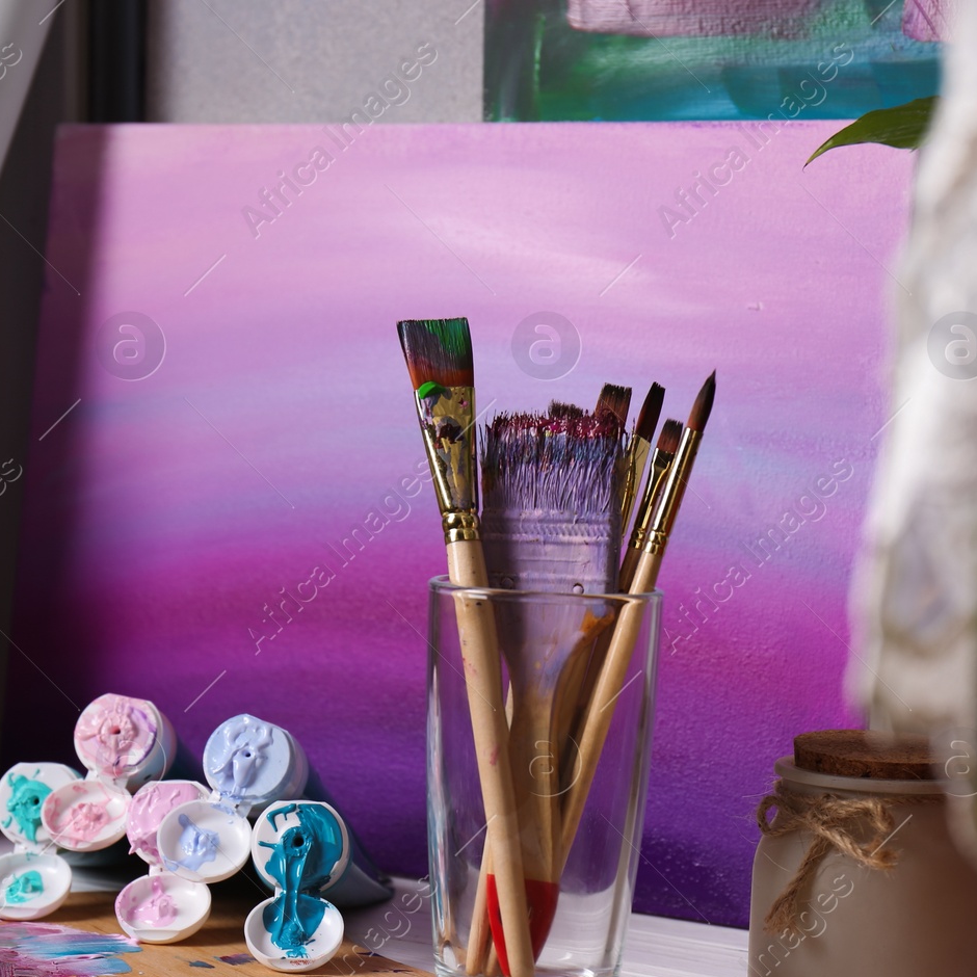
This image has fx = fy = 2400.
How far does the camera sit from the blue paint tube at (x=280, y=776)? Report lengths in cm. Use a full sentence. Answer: From the lens, the blue paint tube at (x=280, y=776) is about 82.1 cm away.
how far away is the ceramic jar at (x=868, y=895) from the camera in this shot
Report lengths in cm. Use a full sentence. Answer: Looking through the camera, the ceramic jar at (x=868, y=895) is about 71.7 cm away.
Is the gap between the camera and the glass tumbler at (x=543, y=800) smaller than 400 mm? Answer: No.
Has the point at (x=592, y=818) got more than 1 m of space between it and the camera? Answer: No.
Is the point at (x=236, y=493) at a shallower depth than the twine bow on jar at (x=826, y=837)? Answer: No.
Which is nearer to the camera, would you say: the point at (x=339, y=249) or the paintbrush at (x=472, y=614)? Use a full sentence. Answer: Of the two, the point at (x=339, y=249) and the paintbrush at (x=472, y=614), the one nearest the camera is the paintbrush at (x=472, y=614).
